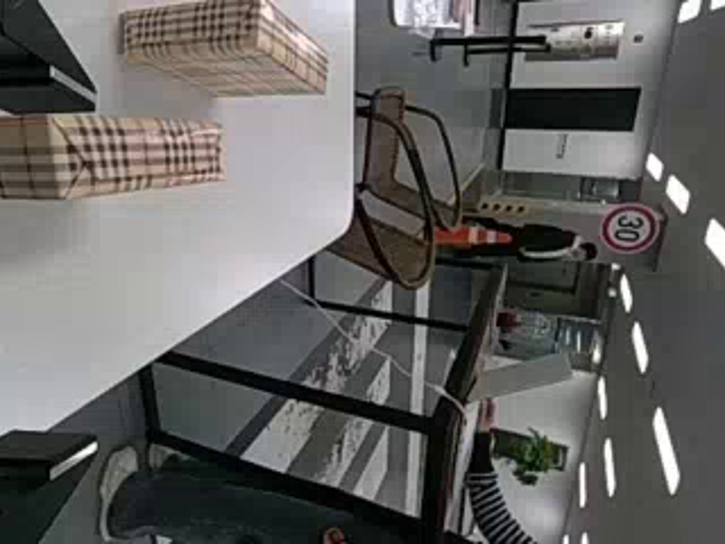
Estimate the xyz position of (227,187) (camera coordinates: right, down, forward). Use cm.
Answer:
(-12.6, -7.9, 45.0)

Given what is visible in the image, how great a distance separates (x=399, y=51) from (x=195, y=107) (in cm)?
383.6

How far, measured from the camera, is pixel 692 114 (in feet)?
22.16

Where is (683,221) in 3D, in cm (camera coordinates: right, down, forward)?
(397.4, -63.8, 640.7)

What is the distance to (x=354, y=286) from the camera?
3428 millimetres

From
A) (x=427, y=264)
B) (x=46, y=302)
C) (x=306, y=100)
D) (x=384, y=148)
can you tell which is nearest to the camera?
(x=46, y=302)

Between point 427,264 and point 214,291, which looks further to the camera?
point 427,264

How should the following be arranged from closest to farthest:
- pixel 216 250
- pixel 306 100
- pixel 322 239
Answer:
pixel 216 250
pixel 306 100
pixel 322 239

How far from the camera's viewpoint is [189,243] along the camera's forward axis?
0.41 meters

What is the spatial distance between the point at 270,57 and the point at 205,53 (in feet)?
0.13

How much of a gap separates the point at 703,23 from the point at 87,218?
28.302 feet

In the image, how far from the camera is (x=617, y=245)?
4.66m

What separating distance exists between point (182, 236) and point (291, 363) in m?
2.28

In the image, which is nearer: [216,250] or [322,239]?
[216,250]

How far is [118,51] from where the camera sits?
31.6 centimetres

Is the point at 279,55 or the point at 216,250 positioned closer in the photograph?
the point at 279,55

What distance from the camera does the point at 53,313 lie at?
0.30 metres

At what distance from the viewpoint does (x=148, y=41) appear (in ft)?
0.96

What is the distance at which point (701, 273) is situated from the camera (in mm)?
5462

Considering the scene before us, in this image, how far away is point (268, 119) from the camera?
0.50 meters

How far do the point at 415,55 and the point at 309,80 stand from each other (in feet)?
14.46

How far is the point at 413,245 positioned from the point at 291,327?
109.4 cm

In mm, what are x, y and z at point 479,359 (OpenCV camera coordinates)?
(333, 252, 1450)
